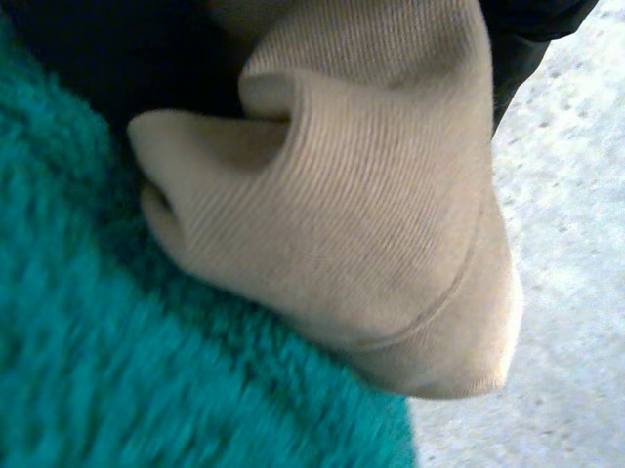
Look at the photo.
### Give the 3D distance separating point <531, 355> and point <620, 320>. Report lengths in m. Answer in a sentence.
Between point <531, 355> and point <620, 320>, the distance is 0.122 m.

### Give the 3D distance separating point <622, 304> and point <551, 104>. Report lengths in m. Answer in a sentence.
Between point <622, 304> and point <551, 104>, the distance is 0.283 m.

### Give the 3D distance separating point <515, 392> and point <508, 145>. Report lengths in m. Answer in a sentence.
Between point <515, 392> and point <508, 145>, the distance is 0.332 m.

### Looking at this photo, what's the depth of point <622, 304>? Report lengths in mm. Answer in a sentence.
From where the picture was taken, point <622, 304> is about 498 mm away.

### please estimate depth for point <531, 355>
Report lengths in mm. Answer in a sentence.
The distance between the lens and point <531, 355> is 504 mm.

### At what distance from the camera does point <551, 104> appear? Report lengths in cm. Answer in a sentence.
Point <551, 104> has a depth from the camera of 52.6 cm.

